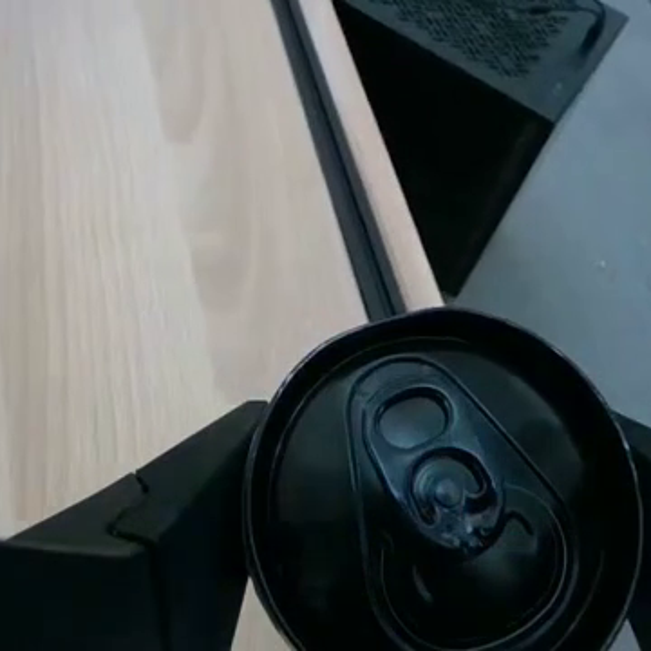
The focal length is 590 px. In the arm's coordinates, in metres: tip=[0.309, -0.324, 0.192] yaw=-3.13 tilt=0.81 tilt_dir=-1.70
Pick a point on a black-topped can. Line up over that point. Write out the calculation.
Black-topped can: pixel (443, 485)
Going straight down, the gripper lands at: (425, 427)
Gap right in the picture ~ -0.002 m
Gap up in the picture ~ -0.014 m
Picture right, in the arm's axes = (cos(yaw), sin(yaw)) = (cos(-3.13), sin(-3.13)) = (-1.000, -0.012)
Picture up, in the arm's axes = (-sin(yaw), cos(yaw)) = (0.012, -1.000)
Move = gap right * picture right + gap up * picture up = -0.002 * (-1.000, -0.012) + (-0.014) * (0.012, -1.000) = (0.002, 0.014) m
New position = tip + move = (0.309, -0.324) + (0.002, 0.014) = (0.311, -0.310) m
Distance to move = sqrt(0.002**2 + 0.014**2) = 0.014 m
Already lined up (within 0.02 m)? 0.014 < 0.02, so yes
